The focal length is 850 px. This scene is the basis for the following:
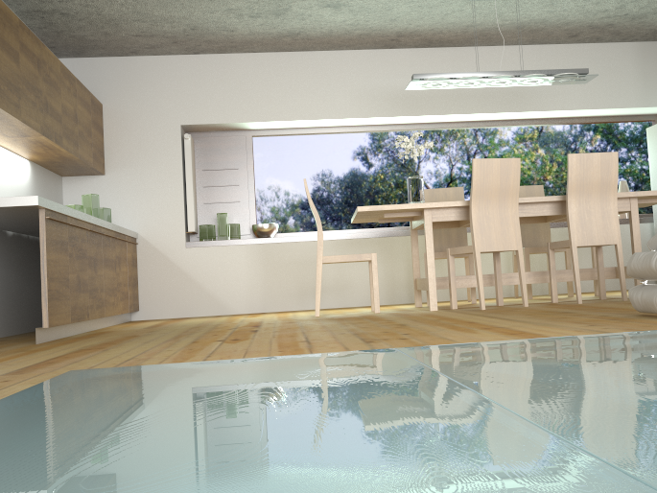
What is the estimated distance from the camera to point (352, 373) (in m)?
2.27

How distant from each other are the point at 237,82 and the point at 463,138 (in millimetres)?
2341

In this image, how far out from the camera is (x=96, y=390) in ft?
7.41

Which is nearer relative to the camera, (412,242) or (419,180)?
(419,180)

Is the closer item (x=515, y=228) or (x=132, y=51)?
(x=515, y=228)

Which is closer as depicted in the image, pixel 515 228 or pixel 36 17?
pixel 515 228

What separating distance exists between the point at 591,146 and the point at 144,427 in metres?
7.79

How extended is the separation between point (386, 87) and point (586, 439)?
7123mm

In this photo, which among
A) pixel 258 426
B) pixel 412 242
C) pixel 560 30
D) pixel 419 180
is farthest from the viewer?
pixel 560 30

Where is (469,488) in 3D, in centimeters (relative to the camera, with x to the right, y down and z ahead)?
(16, 28, 98)

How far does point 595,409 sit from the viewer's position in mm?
1461

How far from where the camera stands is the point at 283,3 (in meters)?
6.65

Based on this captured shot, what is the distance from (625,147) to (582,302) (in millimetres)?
3414

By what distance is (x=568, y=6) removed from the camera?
7031 millimetres

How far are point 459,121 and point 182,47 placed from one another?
2.81m

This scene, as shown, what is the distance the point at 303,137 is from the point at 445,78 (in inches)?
90.5

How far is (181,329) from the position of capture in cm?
552

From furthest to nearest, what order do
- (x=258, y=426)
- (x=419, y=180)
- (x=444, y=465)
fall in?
(x=419, y=180) > (x=258, y=426) > (x=444, y=465)

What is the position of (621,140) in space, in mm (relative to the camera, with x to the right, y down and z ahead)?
(3047, -1099, 8656)

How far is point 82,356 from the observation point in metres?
3.61

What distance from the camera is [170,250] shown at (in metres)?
7.91

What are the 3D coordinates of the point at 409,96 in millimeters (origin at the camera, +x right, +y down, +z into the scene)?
(775, -1444, 8102)

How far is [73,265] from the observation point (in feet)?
17.8
